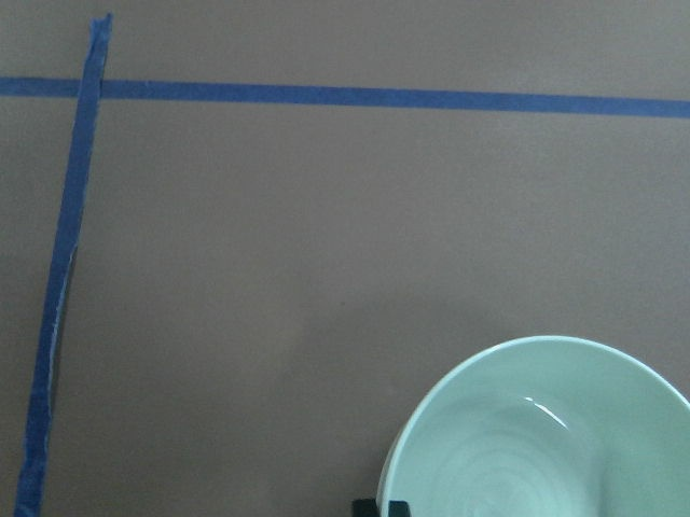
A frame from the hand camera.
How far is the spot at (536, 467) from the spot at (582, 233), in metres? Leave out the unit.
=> 0.107
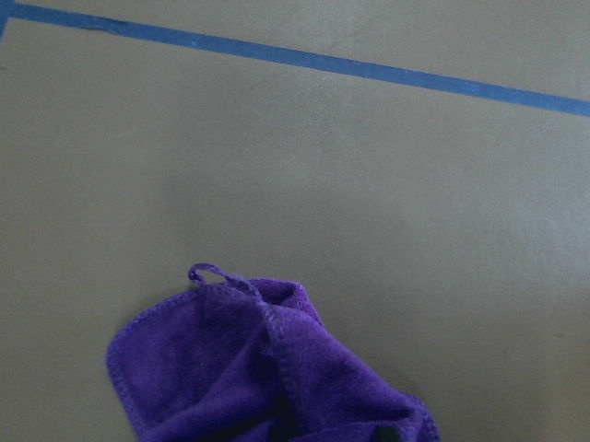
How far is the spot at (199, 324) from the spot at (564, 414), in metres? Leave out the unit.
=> 0.194
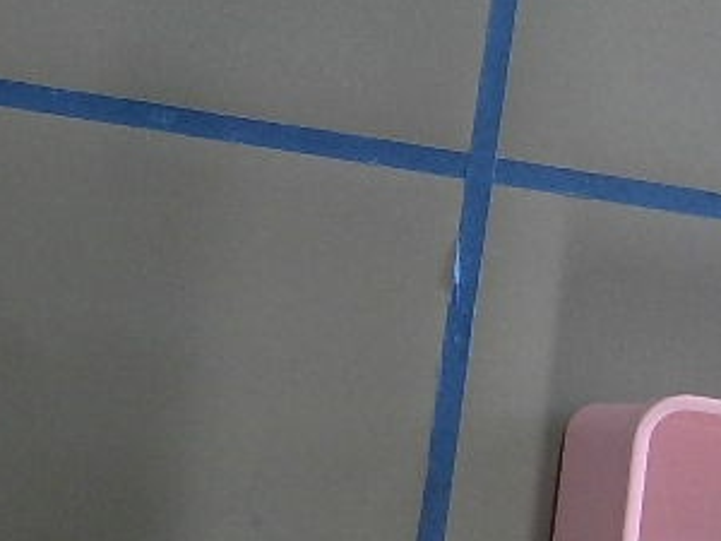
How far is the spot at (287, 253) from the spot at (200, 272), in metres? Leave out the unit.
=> 0.032
